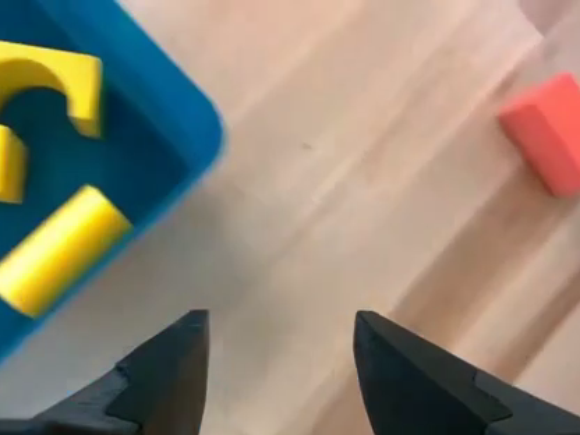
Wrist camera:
jaw tip to the red block distance (centimeters) = 22.8
